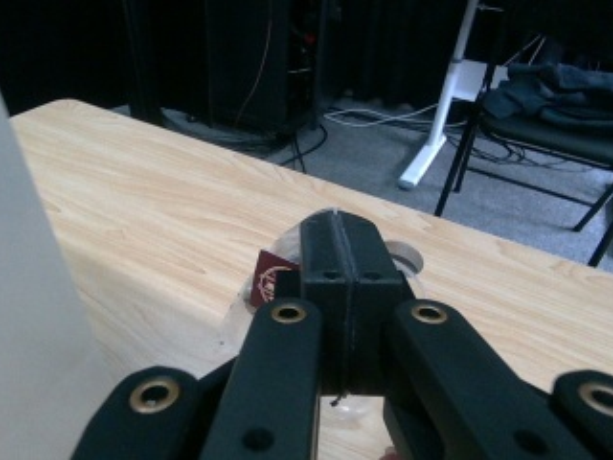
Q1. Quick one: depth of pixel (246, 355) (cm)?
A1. 6.2 cm

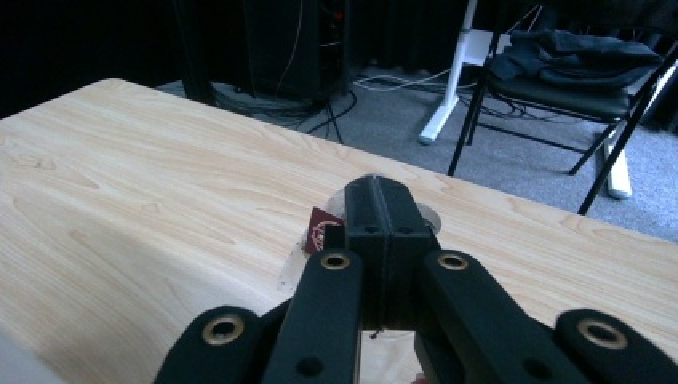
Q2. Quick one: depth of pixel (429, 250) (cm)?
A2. 8.2 cm

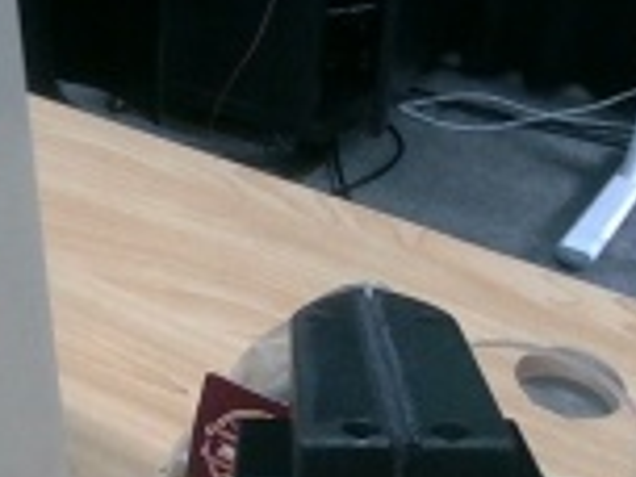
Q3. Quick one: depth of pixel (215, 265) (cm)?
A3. 47.5 cm

